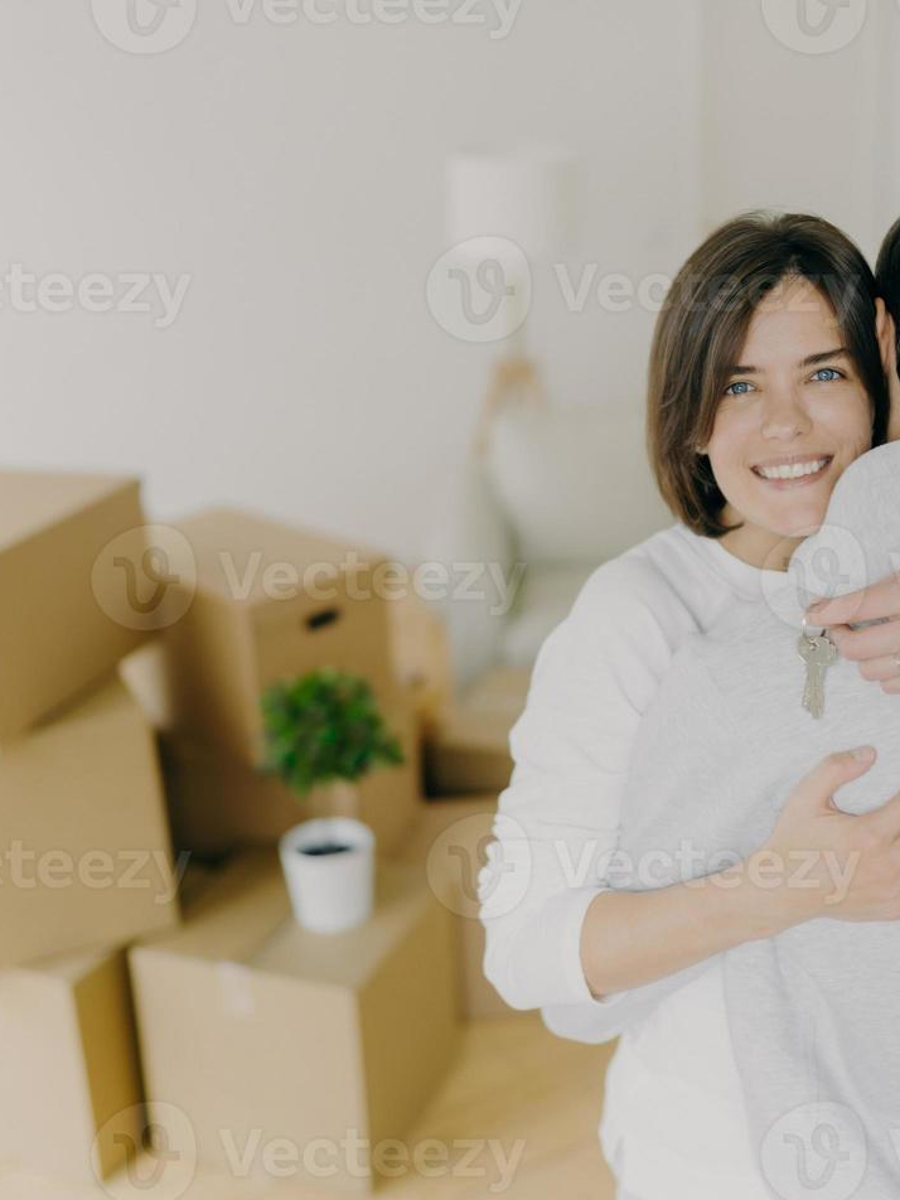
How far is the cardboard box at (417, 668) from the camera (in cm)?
313.7
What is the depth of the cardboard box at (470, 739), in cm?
260.0
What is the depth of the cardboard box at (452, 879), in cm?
240.6
